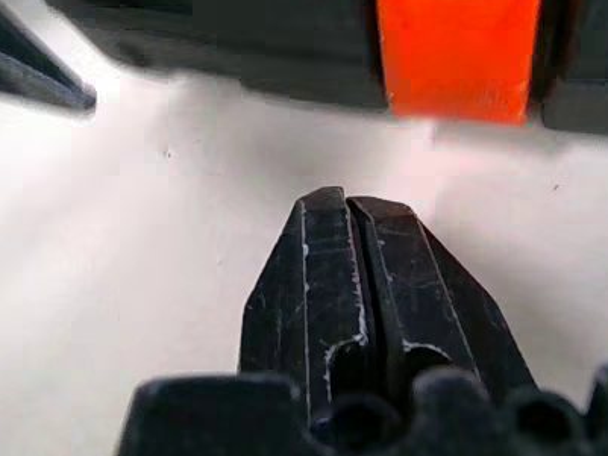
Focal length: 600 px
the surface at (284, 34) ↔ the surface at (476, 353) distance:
6.9 centimeters.
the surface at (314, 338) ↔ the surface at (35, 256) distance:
11.0 centimeters.
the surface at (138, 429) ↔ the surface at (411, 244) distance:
4.1 centimeters.
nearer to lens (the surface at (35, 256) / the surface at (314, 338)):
The surface at (314, 338).
